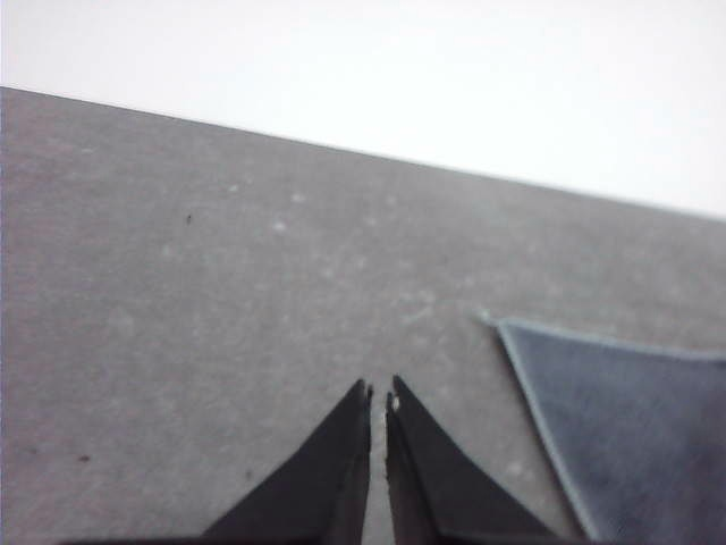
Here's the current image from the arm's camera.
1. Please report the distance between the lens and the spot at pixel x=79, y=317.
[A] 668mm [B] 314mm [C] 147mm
B
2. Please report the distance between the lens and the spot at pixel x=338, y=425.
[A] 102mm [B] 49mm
A
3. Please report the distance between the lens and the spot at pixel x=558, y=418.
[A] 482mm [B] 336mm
B
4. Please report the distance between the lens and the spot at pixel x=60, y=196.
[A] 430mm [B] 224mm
A
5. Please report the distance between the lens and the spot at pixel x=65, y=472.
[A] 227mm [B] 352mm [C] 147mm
A
